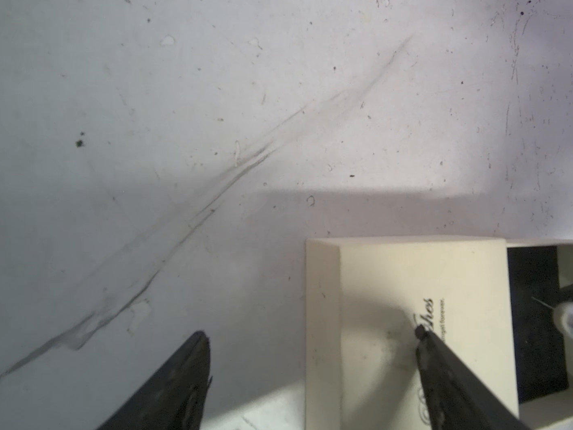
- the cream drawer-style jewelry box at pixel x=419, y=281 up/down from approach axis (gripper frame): 0.015 m up
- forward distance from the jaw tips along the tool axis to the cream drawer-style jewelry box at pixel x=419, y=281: 0.014 m
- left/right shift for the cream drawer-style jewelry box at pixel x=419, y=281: 0.037 m to the right
